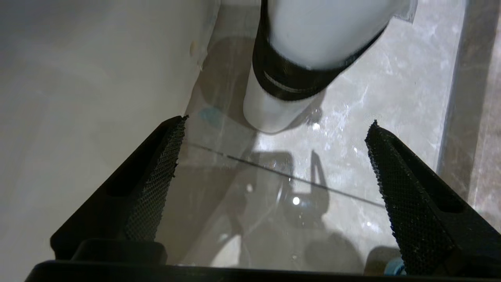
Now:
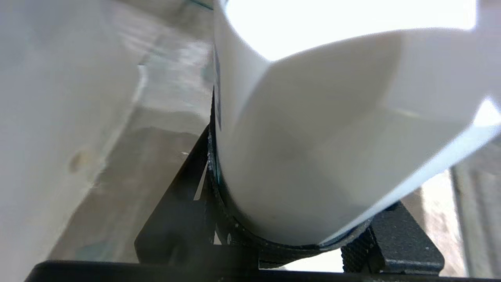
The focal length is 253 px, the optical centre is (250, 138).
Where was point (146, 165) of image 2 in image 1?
[234, 53]
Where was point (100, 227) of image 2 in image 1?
[211, 97]
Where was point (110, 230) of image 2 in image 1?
[218, 99]
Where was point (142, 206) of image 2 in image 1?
[236, 83]
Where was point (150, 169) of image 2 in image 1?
[238, 55]
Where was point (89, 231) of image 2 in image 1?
[204, 99]
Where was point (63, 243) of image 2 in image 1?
[191, 107]
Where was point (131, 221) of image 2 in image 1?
[230, 94]
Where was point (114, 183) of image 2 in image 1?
[214, 67]
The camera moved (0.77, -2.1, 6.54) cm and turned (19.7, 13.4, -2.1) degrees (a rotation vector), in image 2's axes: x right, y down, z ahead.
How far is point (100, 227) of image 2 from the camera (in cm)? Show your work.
In image 1: (211, 97)
Lens distortion: small
Corrected for the turn = (211, 97) rotated by (-19.7, -13.4, 2.1) degrees = (146, 183)
Parallax in x = 146 - 100 = 46 px
Pixels from centre = 146 - 250 = -104 px
Depth = (focal length · move right - pixels from centre · move ahead) / parallax = (253 · 0.77 - (-104) · 6.54) / 46 = (194.81 - (-680.16)) / 46 = 874.97 / 46 = 19.0 cm
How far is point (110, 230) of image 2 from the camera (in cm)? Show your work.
In image 1: (218, 99)
Lens distortion: small
Corrected for the turn = (218, 99) rotated by (-19.7, -13.4, 2.1) degrees = (154, 185)
Parallax in y = 185 - 230 = -45 px
Pixels from centre = 185 - 138 = 47 px
Depth = (focal length · move down - pixels from centre · move ahead) / parallax = (253 · (-2.1) - 47 · 6.54) / (-45) = (-531.3 - 307.38) / (-45) = -838.68 / (-45) = 18.6 cm
